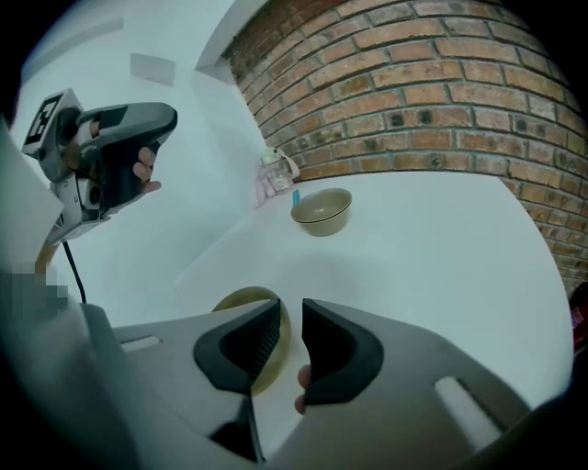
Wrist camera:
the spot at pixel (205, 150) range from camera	41.5 centimeters.
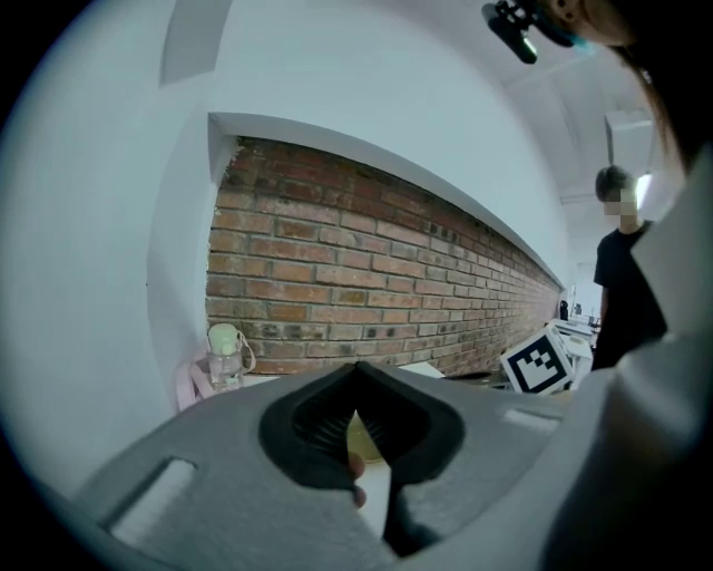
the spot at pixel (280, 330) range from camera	45.4 centimeters.
